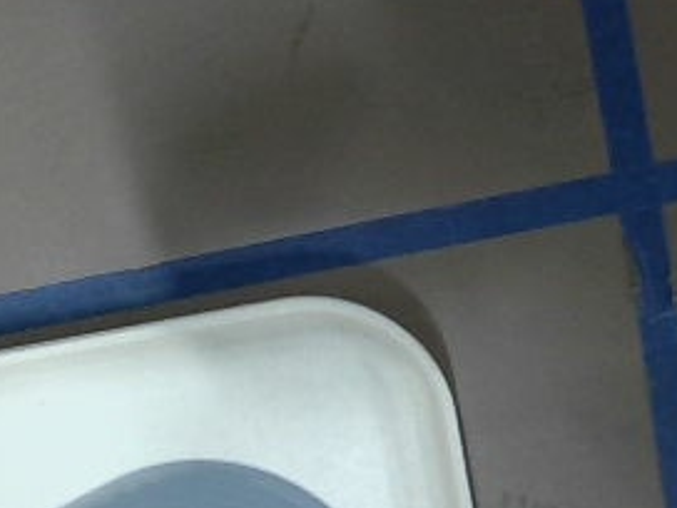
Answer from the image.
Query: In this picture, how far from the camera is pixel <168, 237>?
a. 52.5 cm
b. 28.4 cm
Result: b
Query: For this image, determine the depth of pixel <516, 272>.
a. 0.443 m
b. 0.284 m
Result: b
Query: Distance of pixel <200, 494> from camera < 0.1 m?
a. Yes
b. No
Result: b
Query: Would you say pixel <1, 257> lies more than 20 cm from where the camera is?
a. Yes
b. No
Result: a
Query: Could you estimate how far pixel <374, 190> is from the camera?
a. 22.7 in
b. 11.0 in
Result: b
